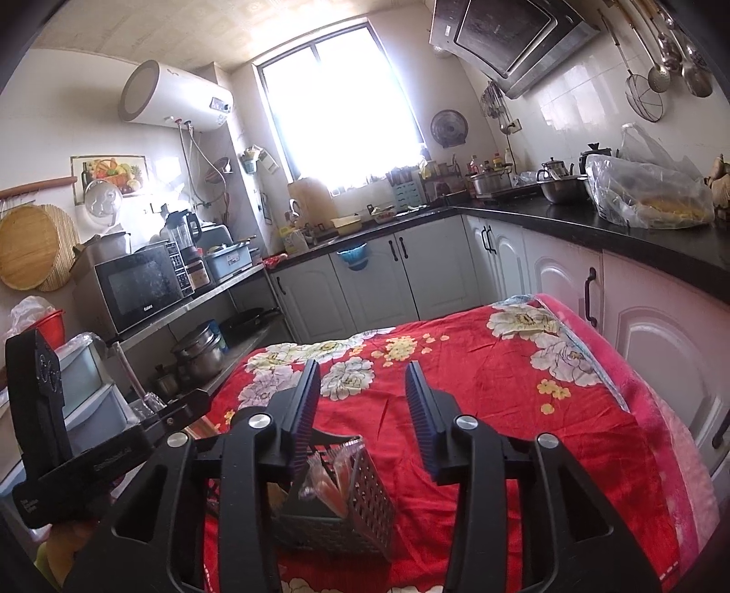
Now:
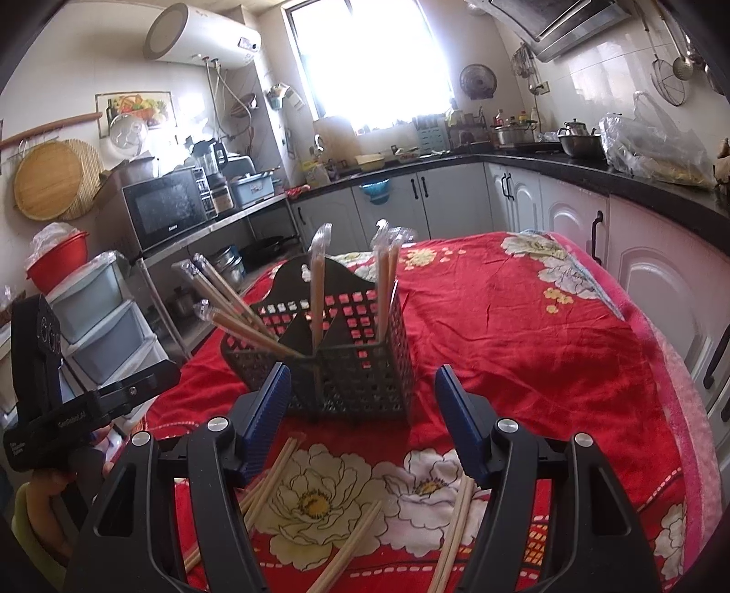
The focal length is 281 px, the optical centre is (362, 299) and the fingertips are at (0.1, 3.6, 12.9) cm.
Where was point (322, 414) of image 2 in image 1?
[299, 548]
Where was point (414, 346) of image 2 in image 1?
[393, 472]
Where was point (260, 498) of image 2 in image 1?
out of view
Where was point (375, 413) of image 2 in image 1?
[353, 546]
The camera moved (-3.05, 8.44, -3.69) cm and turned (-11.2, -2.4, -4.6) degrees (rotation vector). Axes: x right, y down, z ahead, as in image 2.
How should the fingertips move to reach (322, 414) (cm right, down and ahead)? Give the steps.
Match in image 1: (299, 548)
Lens distortion: too large to triangulate
Depth by eye ~ 28.2 cm
Right of the camera ~ -4.3 cm
Down from the camera ~ 12.3 cm
Offset = (right, down, depth) - fingertips = (-4.3, 12.3, 28.2) - (0.1, 3.6, 12.9) = (-4.4, 8.7, 15.3) cm
If I closed now, would that point be between the fingertips? no
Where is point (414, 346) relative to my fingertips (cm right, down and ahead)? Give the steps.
Match in image 1: (393, 472)
Lens distortion: too large to triangulate
Depth by eye ~ 34.2 cm
Right of the camera = (x - centre x) * depth / focal length = (414 - 362) * 34.2 / 281 = 6.3 cm
Down from the camera = (y - centre y) * depth / focal length = (346 - 299) * 34.2 / 281 = 5.7 cm
Offset = (right, down, depth) - fingertips = (6.3, 5.7, 34.2) - (0.1, 3.6, 12.9) = (6.2, 2.1, 21.3) cm
If I closed now, would that point be between the fingertips? no
